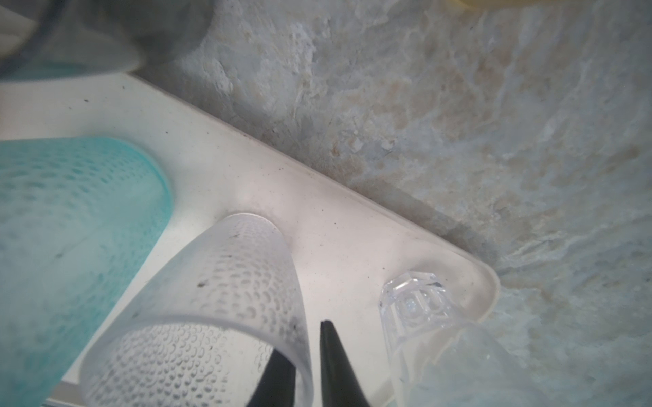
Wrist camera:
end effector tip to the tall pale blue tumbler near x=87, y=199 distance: 3.8 inches
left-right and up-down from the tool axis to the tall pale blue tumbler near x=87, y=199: left: 3.1 inches, up: 2.1 inches
